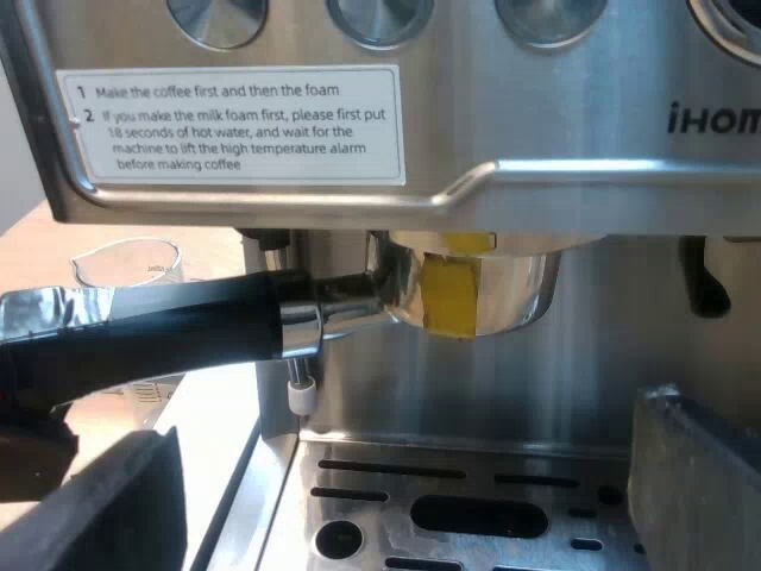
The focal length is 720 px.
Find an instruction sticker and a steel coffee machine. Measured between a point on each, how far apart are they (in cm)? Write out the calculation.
Instruction sticker: at (232, 125), depth: about 15.0 cm
Steel coffee machine: at (476, 131), depth: about 14.5 cm
Offset in the image plane: about 5.0 cm
Depth offset = 15.0 - 14.5 = 0.5 cm
Straight-line distance = sqrt(offset in the image plane^2 + depth offset^2) = sqrt(5.0^2 + 0.5^2) = 5.0 cm
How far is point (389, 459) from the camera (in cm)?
32.7
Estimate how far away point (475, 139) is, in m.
0.146
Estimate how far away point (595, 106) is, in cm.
13.9
